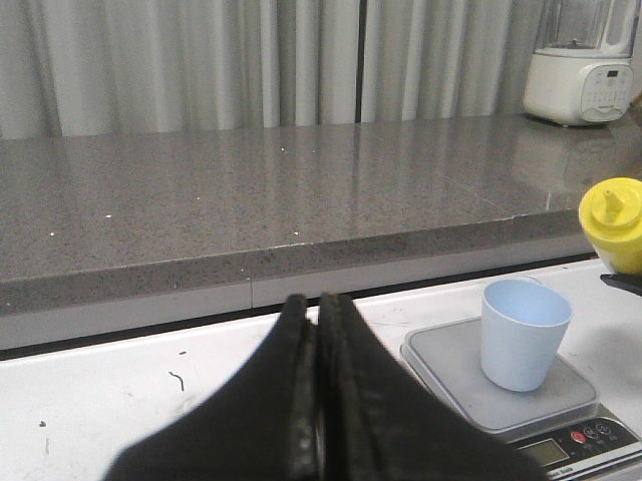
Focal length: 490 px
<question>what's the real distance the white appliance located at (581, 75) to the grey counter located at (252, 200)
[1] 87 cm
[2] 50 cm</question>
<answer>1</answer>
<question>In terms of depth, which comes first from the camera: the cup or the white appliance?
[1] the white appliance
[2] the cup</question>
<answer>2</answer>
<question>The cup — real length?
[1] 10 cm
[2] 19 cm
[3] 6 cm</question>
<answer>1</answer>
